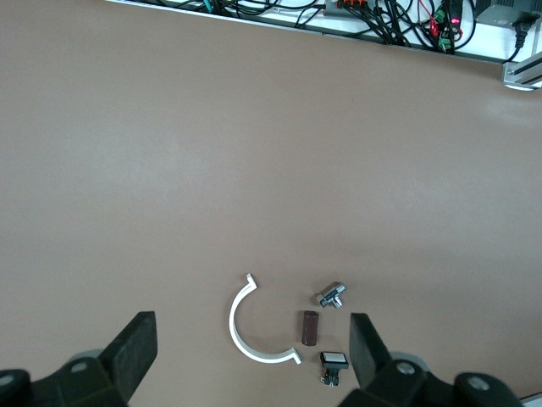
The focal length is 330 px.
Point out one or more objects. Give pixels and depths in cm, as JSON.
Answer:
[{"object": "white-capped switch", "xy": [332, 364], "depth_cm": 62.9}, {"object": "dark brown block", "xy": [311, 327], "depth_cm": 63.6}, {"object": "small metal fitting", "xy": [332, 295], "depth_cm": 63.8}, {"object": "curved white bracket", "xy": [235, 329], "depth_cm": 64.0}]

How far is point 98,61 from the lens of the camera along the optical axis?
0.627 meters

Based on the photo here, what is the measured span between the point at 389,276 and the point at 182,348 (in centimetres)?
43.9

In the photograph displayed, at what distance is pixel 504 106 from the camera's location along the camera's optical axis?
2.196ft

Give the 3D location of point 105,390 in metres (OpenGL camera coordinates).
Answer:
(-0.045, -0.049, -0.087)

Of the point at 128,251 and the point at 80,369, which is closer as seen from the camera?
the point at 80,369

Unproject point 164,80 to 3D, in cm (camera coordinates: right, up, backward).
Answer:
(-21.2, 24.6, -63.4)

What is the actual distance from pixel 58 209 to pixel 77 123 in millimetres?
171

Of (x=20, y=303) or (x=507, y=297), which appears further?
(x=507, y=297)

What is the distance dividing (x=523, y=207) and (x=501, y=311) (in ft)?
0.727

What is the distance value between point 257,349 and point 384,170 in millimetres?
441

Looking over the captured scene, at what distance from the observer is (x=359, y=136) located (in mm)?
655

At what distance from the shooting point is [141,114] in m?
0.633

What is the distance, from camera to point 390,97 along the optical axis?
657 millimetres

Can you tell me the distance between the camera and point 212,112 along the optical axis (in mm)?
640

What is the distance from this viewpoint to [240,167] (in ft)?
2.116

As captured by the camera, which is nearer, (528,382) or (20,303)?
(20,303)

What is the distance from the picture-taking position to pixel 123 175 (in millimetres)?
634
